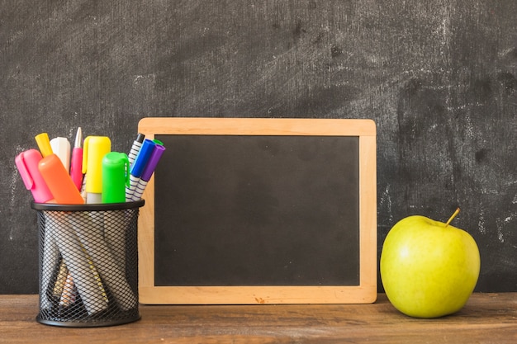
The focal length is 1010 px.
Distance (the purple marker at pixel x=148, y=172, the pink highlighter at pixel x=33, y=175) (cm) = 9
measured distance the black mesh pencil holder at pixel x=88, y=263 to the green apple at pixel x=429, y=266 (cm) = 28
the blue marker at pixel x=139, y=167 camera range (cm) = 83
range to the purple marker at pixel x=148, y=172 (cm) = 84
